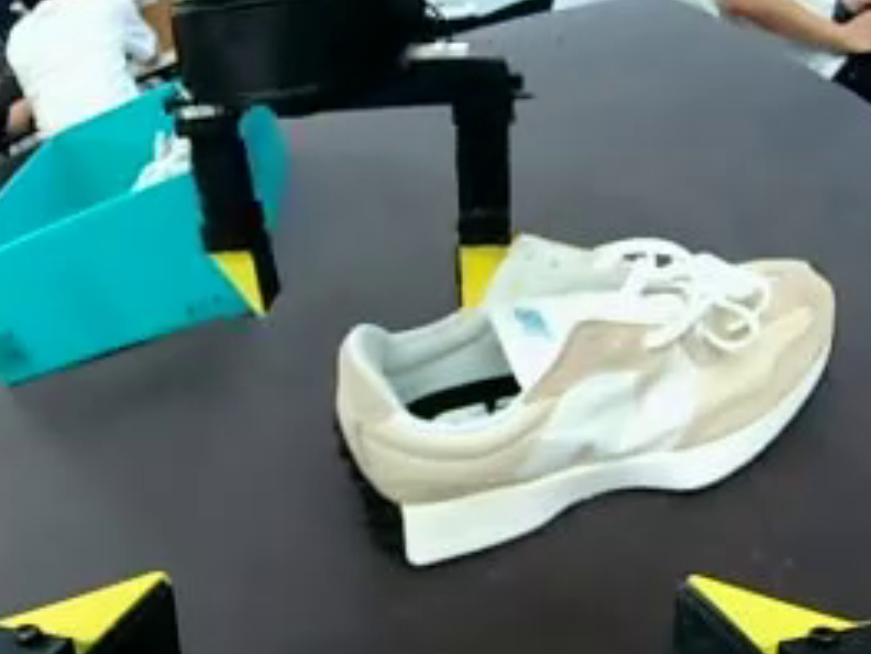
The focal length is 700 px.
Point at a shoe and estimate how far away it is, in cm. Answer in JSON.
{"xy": [628, 364], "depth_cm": 30.9}
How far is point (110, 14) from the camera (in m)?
1.601
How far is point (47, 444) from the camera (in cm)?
52.8
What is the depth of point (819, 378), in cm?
37.4
